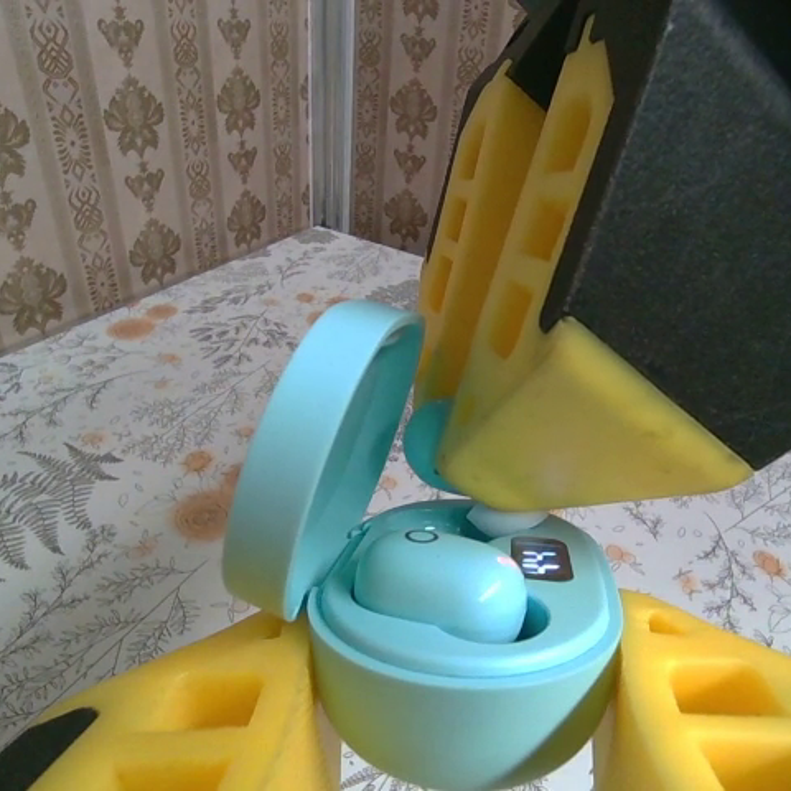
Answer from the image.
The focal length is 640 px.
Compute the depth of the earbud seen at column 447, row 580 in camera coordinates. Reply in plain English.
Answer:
Measured from the camera, the earbud seen at column 447, row 580 is 7.2 centimetres away.
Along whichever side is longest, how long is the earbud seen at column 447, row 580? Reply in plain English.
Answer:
The estimate for the length of the earbud seen at column 447, row 580 is 2.0 centimetres.
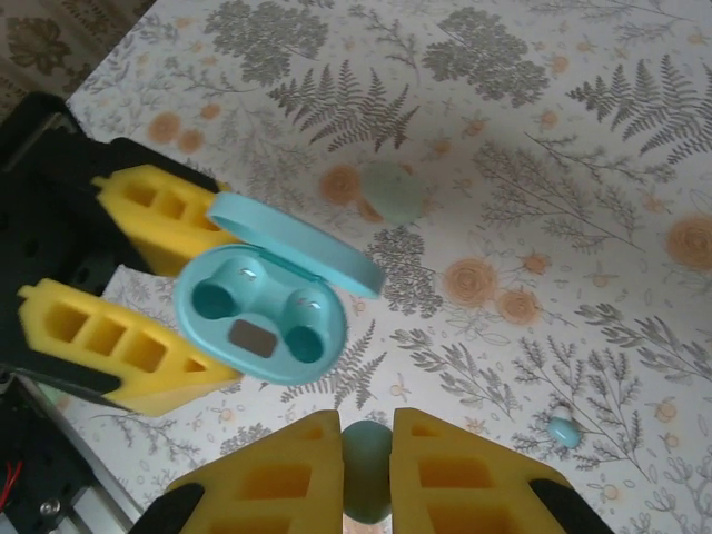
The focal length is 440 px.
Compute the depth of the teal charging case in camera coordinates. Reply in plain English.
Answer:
Measured from the camera, the teal charging case is 14.5 centimetres away.
